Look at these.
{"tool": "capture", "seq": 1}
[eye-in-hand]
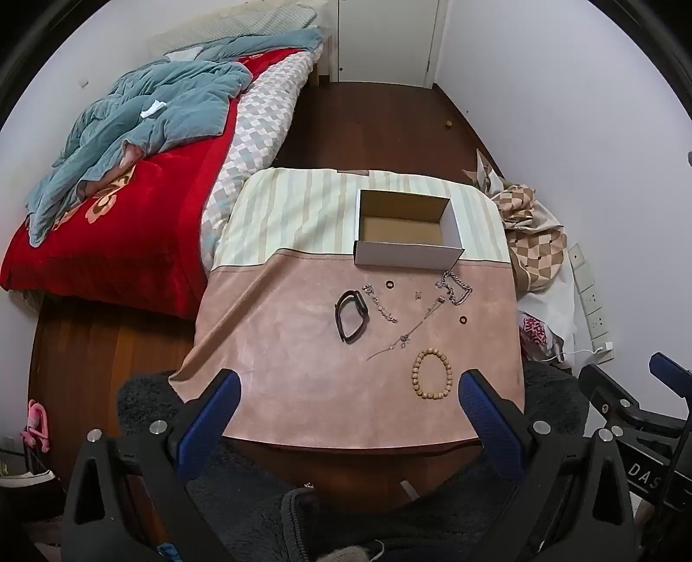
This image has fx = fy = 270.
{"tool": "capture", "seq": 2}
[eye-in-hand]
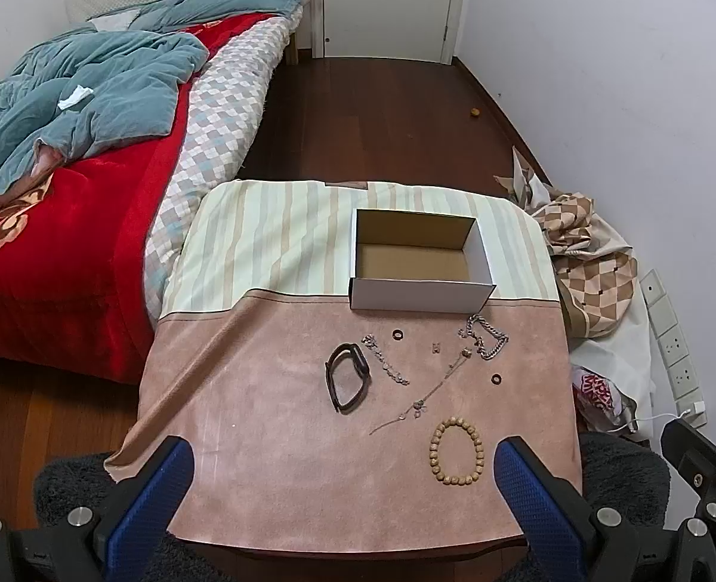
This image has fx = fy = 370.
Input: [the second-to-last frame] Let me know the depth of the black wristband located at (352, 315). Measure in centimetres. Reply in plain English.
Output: Its depth is about 42.4 centimeters.
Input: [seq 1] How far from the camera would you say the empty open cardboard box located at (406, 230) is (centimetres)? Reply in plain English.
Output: The depth is 50.0 centimeters.
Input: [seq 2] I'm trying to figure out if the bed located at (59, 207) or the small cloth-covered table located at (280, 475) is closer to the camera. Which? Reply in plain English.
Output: The small cloth-covered table sits closer.
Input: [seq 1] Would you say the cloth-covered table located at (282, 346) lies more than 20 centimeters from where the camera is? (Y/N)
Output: Y
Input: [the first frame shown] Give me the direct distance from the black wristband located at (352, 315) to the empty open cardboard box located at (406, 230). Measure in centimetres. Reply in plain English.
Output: Just about 20.6 centimeters.
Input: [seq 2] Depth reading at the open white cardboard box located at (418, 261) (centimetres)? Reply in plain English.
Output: About 53.5 centimeters.
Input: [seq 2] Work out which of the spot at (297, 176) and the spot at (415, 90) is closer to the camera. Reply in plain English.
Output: The spot at (297, 176) is closer to the camera.
